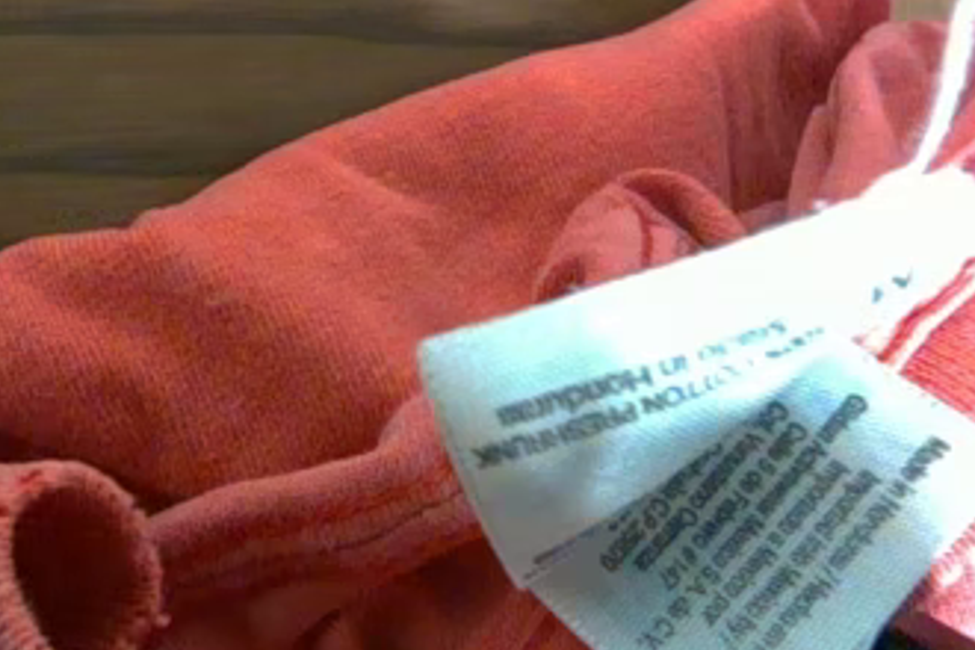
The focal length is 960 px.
The white label at 822,562 is on the left or the right of the end effector?
right
The white label at 822,562 is how far from the camera?
78 mm
Up-down offset from the TCP line to the white label at 822,562, per the wrist camera?
16 mm up
